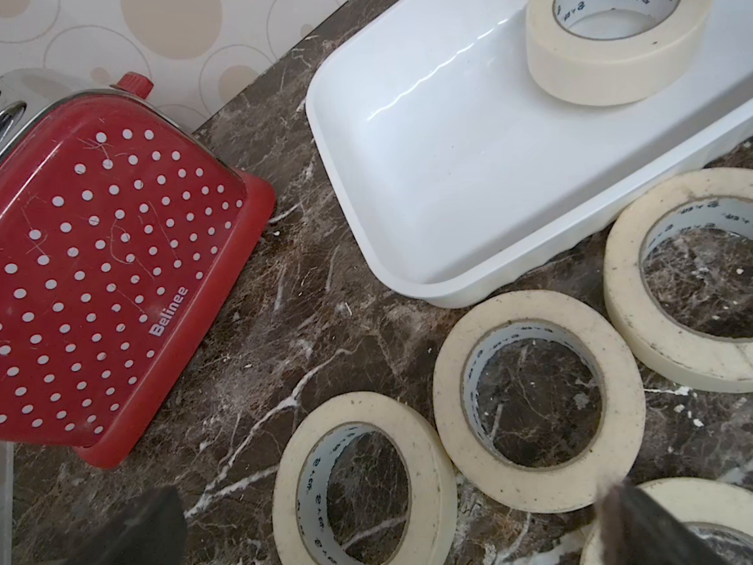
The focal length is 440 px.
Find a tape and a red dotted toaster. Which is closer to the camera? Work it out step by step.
Tape: pixel (752, 203), depth ≈ 24.6 cm
Red dotted toaster: pixel (40, 329), depth ≈ 30.1 cm
Depths: 24.6 < 30.1
Closer to the camera: tape
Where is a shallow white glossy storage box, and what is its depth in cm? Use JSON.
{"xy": [477, 173], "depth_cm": 36.2}
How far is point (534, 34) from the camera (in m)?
0.312
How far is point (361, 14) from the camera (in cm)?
51.4
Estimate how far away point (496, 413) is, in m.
0.289
